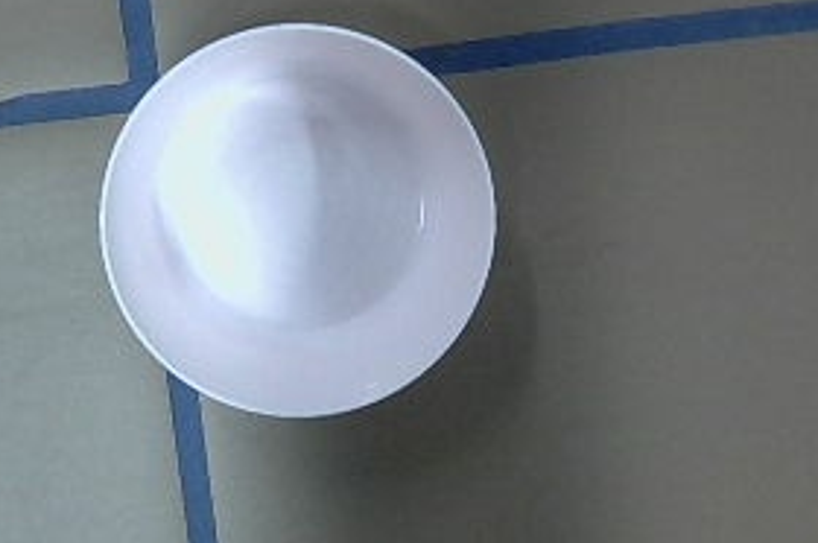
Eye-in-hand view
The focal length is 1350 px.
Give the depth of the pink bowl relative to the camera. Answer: 450 mm.
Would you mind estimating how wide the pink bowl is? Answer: 121 mm.
